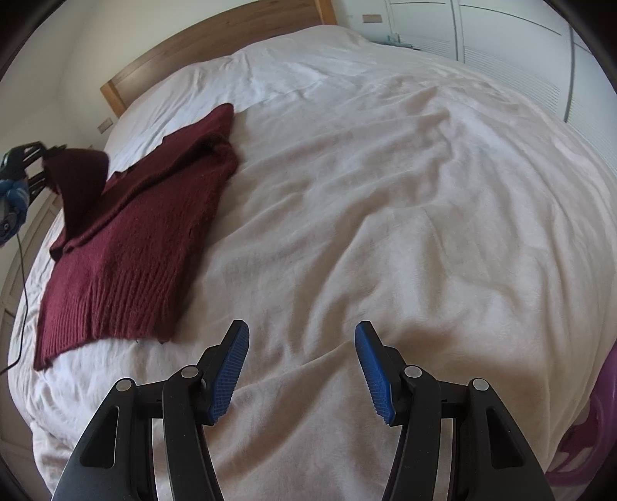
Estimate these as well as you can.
<question>Tell me the distance between point (209, 293) and the white bed at (386, 193).
1: 0.28 m
2: 0.16 m</question>
<answer>2</answer>
<question>Compared with point (228, 120), is the white bed at (386, 193) farther from the camera?
1: No
2: Yes</question>
<answer>1</answer>
<question>Given point (245, 329) and point (196, 77), return the one farther from the camera.
1: point (196, 77)
2: point (245, 329)</question>
<answer>1</answer>
<question>Find which of the dark red knitted sweater at (131, 247) and point (216, 461) lies farther from the camera.
1: the dark red knitted sweater at (131, 247)
2: point (216, 461)</question>
<answer>1</answer>
